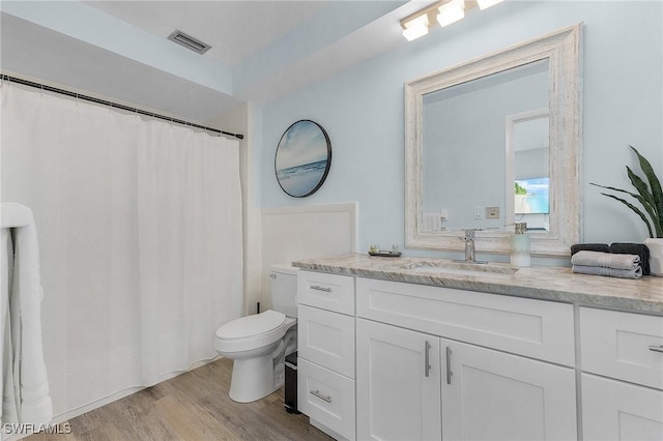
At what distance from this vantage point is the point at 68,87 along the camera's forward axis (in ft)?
7.33

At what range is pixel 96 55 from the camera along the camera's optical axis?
188cm

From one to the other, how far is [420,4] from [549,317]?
1.51 metres

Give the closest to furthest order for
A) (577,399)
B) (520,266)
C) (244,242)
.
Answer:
1. (577,399)
2. (520,266)
3. (244,242)

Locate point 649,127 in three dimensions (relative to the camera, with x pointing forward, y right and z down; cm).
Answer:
(117, 123, -36)

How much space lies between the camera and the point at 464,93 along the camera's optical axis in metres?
1.63

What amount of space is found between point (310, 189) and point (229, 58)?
1.23 meters

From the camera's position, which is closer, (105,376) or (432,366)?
(432,366)

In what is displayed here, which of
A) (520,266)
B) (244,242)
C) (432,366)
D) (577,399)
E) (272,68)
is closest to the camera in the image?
(577,399)

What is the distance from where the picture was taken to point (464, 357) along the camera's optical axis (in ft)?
3.57

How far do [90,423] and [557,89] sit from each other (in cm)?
292

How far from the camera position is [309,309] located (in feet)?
5.16

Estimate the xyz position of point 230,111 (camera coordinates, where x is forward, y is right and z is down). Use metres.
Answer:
(2.84, -0.95, -1.02)

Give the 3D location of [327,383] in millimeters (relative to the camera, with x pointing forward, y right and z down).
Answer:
(1484, -18, 800)

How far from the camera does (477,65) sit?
1.56 meters

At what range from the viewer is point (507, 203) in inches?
59.1

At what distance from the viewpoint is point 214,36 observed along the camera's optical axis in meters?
2.10

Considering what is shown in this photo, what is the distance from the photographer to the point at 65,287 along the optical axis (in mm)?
1726

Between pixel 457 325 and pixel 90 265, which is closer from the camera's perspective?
pixel 457 325

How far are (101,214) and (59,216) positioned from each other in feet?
0.67

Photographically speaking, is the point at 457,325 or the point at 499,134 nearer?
the point at 457,325

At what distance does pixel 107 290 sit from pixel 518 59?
8.63 ft

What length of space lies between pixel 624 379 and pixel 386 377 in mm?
764
